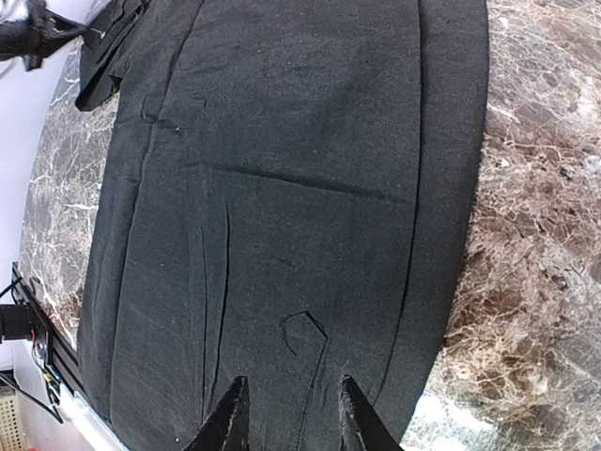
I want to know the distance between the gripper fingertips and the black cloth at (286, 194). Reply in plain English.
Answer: That's about 0.125 metres.
